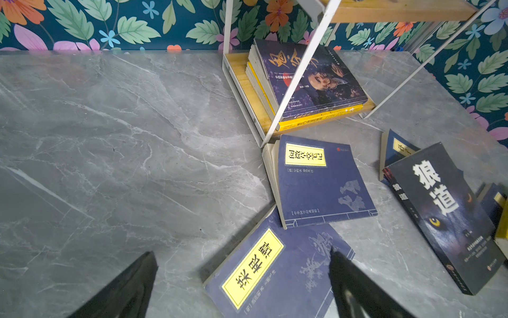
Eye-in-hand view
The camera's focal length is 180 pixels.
**Suppose the image is rotated so its right edge becomes the top edge. Would the dark book at column 436, row 197 be below or above the yellow book at column 286, row 125? Return JSON.**
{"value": "above"}

**If the navy paperback book at column 321, row 186 tows the dark book at column 436, row 197 behind it, which way is the pair heading in the image, right or left? Return JSON.**
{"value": "left"}

**From the camera's perspective, if the gripper moves sideways to knock the navy paperback book at column 321, row 186 aside, is the gripper side closest to the navy paperback book at column 321, row 186 its right or left? Return JSON.**
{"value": "right"}

